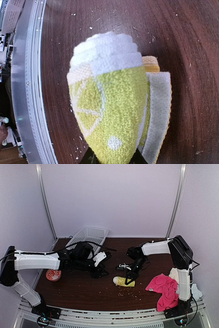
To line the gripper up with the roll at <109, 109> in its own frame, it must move 0.05 metres up.
